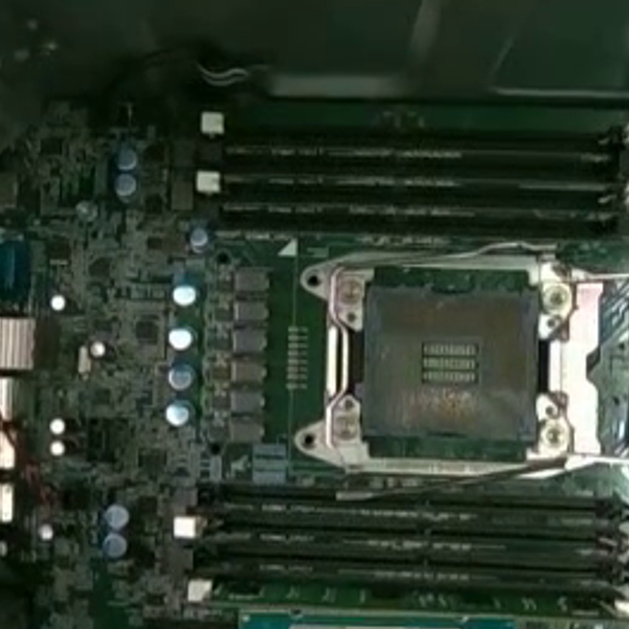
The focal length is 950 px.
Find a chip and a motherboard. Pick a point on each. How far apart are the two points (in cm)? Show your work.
Chip: at (449, 360), depth ≈ 32.1 cm
Motherboard: at (518, 370), depth ≈ 31.8 cm
Offset across the image ≈ 2.3 cm
Depth offset = 32.1 - 31.8 = 0.3 cm
Total distance = sqrt(offset across the image^2 + depth offset^2) = sqrt(2.3^2 + 0.3^2) = 2.3 cm
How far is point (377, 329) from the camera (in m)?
0.322
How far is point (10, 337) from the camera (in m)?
0.305
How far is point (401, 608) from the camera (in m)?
0.310
